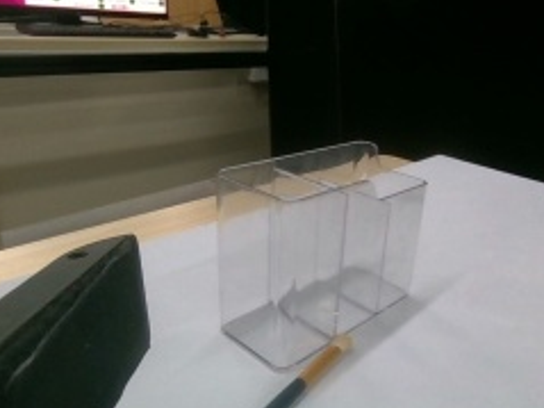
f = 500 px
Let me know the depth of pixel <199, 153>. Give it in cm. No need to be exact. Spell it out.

one hundred eighty-six centimetres

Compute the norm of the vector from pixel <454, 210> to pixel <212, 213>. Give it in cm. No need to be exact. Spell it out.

twenty-six centimetres

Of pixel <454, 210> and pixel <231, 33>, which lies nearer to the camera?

pixel <454, 210>

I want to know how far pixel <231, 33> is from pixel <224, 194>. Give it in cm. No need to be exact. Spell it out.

two hundred centimetres

